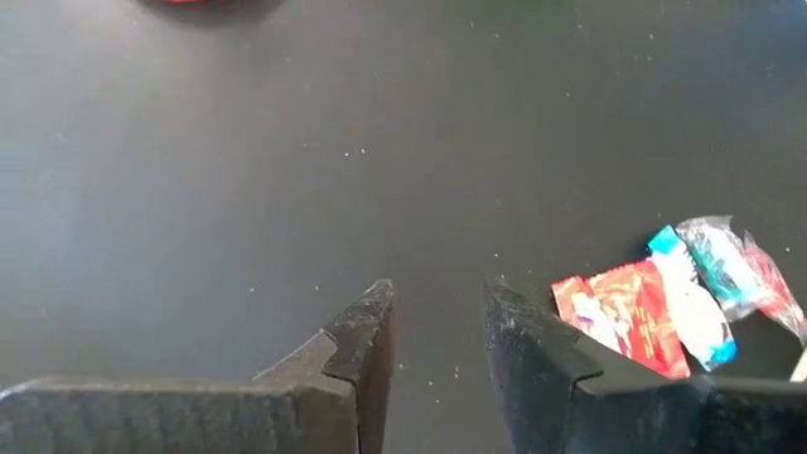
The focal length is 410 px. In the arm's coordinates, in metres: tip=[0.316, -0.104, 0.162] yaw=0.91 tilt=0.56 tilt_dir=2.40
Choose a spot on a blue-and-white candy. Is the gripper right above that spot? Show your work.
Blue-and-white candy: pixel (690, 300)
Going straight down, the gripper lands at: (409, 311)
Error right in the image ~ 0.183 m
Error up in the image ~ 0.006 m
Image right, in the arm's axes = (cos(yaw), sin(yaw)) = (cos(0.91), sin(0.91)) = (0.614, 0.790)
Image up, in the arm's axes = (-sin(yaw), cos(yaw)) = (-0.790, 0.614)
Move = error right * image right + error up * image up = 0.183 * (0.614, 0.790) + 0.006 * (-0.790, 0.614) = (0.108, 0.148) m
Goal = tip + move = (0.316, -0.104) + (0.108, 0.148) = (0.424, 0.044) m
Distance to move = sqrt(0.108**2 + 0.148**2) = 0.183 m
Lined up (within 0.02 m)? 0.183 >= 0.02, so no
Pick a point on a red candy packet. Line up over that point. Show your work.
Red candy packet: pixel (621, 314)
Going straight down, the gripper lands at: (409, 311)
Error right in the image ~ 0.139 m
Error up in the image ~ -0.003 m
Image right, in the arm's axes = (cos(yaw), sin(yaw)) = (cos(0.91), sin(0.91)) = (0.614, 0.790)
Image up, in the arm's axes = (-sin(yaw), cos(yaw)) = (-0.790, 0.614)
Move = error right * image right + error up * image up = 0.139 * (0.614, 0.790) + (-0.003) * (-0.790, 0.614) = (0.088, 0.108) m
Goal = tip + move = (0.316, -0.104) + (0.088, 0.108) = (0.404, 0.004) m
Distance to move = sqrt(0.088**2 + 0.108**2) = 0.139 m
Lined up to begin with (within 0.02 m)? 0.139 >= 0.02, so no
